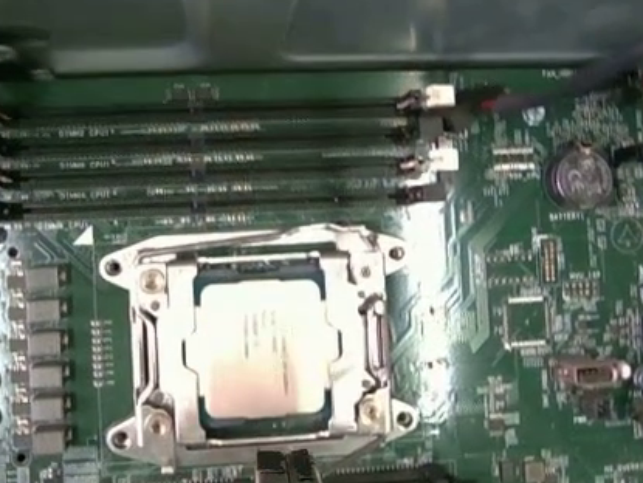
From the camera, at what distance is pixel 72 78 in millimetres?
194

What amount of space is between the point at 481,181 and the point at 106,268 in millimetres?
131

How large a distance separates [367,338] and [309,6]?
105mm

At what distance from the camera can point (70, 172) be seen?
0.19m

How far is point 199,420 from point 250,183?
78 mm

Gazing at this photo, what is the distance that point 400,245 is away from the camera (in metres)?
0.21

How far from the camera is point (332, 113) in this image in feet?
0.68

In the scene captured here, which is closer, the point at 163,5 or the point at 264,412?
the point at 163,5

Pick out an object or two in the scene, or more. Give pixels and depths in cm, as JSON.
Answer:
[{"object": "cpu cover", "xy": [259, 349], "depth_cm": 19.5}]

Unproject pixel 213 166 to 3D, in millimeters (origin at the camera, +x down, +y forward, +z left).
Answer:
(-25, 200, 36)

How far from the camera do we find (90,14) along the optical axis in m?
0.16

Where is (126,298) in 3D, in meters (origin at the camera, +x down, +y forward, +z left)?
(0.018, 0.195, 0.064)

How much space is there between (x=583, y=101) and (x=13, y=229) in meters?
0.20

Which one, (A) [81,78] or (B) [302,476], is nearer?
(B) [302,476]

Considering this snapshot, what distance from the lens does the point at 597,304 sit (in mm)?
225

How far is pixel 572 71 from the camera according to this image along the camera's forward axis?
0.22 m

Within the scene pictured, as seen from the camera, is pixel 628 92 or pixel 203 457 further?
pixel 628 92

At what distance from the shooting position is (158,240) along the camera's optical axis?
0.20 meters
